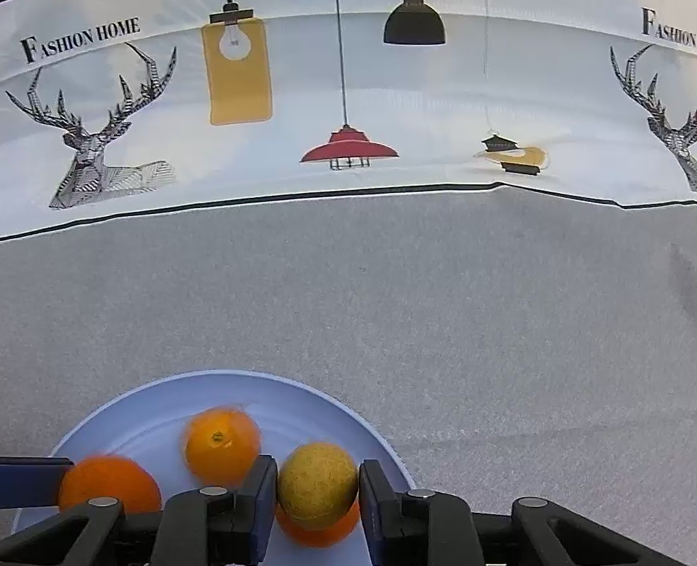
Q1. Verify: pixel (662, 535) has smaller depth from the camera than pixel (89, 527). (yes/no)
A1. No.

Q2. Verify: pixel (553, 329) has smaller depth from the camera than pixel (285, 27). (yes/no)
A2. Yes.

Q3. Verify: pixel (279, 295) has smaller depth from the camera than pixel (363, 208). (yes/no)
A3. Yes.

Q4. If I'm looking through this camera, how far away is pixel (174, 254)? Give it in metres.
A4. 0.343 m.

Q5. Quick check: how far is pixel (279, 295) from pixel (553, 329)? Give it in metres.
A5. 0.170 m.

